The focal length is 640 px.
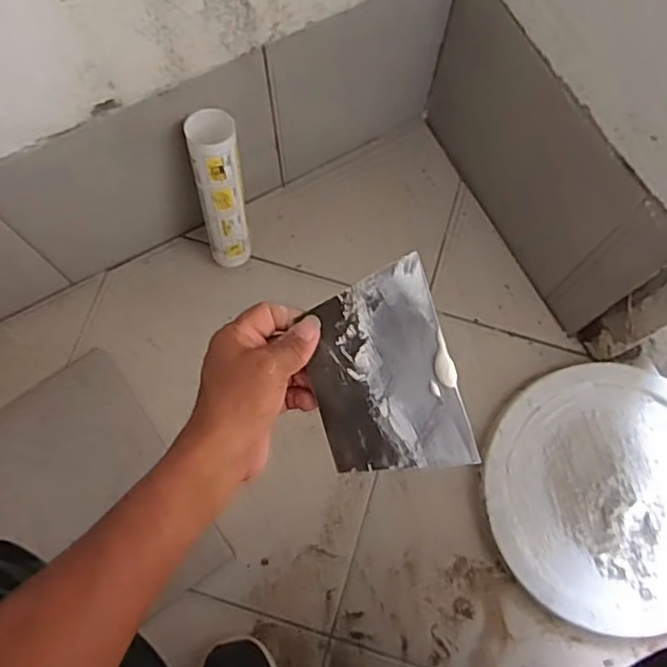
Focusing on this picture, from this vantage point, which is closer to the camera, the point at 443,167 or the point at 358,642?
the point at 358,642

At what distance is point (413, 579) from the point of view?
0.760 metres

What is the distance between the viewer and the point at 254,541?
2.504 ft

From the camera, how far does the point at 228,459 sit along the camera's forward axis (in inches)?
15.79

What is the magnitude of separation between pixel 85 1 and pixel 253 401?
0.326m

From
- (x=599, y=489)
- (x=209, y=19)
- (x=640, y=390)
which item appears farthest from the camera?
(x=640, y=390)

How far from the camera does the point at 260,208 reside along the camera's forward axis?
2.865ft

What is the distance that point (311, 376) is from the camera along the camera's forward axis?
468mm

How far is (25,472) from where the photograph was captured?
0.753 meters

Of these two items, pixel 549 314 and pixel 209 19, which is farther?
pixel 549 314

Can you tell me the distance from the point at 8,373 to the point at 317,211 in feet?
1.499

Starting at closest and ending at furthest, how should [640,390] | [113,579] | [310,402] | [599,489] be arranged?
[113,579] < [310,402] < [599,489] < [640,390]

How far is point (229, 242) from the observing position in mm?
782

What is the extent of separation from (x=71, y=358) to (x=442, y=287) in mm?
491

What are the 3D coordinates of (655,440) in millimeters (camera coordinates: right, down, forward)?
(399, 133, 798)

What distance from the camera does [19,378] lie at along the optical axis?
83.1 cm

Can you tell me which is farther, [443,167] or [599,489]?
[443,167]

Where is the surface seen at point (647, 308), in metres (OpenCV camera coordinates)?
(0.330, -0.026, 0.676)

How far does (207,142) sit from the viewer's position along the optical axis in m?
0.641

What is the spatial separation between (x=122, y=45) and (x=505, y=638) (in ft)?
2.405

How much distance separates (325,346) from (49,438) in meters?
0.466

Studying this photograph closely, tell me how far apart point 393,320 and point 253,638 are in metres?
0.468

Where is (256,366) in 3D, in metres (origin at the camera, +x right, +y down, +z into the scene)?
(-0.049, 0.021, 0.411)
